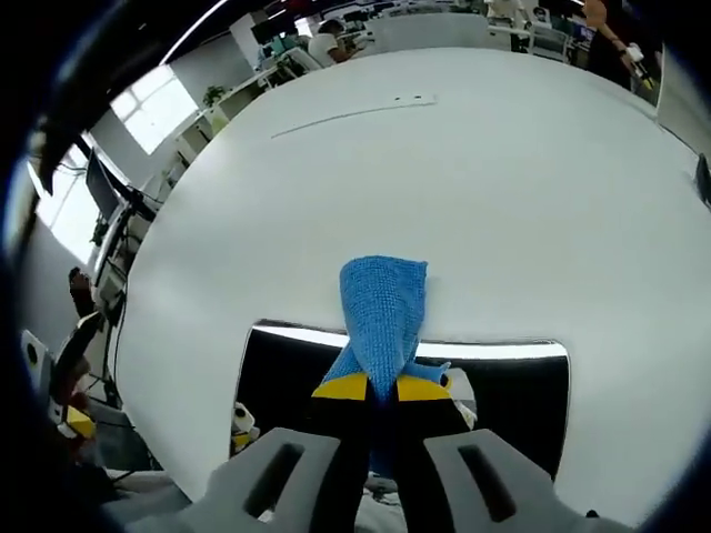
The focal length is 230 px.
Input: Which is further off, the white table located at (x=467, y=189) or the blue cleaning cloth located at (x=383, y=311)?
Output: white table
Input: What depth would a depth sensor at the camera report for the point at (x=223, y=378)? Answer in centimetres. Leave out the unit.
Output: 15.8
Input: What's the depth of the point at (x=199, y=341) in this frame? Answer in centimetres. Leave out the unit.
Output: 18.3
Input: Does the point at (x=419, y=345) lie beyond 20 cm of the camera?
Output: No
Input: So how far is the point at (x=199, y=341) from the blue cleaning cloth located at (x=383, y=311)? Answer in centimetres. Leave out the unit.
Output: 20.1
